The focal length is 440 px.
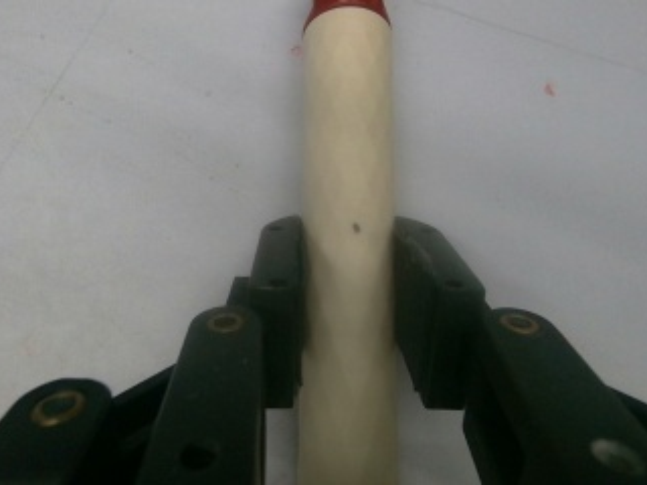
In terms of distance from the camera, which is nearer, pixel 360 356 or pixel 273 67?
pixel 360 356

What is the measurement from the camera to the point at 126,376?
10.4cm

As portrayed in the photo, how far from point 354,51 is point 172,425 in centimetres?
8.2

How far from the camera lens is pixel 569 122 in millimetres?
130

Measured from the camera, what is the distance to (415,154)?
125mm

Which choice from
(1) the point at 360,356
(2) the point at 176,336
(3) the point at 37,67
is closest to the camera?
(1) the point at 360,356

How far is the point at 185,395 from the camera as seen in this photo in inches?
2.20

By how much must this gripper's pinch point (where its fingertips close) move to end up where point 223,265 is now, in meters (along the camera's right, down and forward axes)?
(-0.031, 0.000, 0.000)

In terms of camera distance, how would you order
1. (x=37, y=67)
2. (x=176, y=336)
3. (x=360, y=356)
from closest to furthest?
1. (x=360, y=356)
2. (x=176, y=336)
3. (x=37, y=67)

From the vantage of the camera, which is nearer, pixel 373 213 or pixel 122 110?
pixel 373 213

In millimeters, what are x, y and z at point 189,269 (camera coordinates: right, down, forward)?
(-35, 7, 112)

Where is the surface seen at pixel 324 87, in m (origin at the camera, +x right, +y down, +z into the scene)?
(0.000, -0.034, 0.096)

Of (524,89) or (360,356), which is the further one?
(524,89)

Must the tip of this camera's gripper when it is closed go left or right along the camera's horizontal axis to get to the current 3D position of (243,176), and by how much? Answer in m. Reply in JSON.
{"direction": "left", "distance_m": 0.027}

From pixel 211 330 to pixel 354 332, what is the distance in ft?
0.094

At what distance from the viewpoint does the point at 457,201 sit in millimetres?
121

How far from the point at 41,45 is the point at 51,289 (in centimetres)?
7.7

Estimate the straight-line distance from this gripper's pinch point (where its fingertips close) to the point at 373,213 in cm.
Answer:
2.6

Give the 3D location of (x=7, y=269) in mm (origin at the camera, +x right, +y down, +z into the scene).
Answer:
(-81, 7, 110)

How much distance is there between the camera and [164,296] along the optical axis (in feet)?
0.361

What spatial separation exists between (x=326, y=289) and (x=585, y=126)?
97 mm

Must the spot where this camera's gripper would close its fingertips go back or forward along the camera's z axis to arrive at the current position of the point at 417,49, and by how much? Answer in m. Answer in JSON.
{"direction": "forward", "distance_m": 0.022}

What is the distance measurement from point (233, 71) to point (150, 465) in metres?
0.112

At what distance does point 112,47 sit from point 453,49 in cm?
10.4

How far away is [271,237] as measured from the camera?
0.091m

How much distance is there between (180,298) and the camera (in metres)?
0.110

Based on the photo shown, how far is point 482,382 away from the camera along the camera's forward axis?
0.233ft
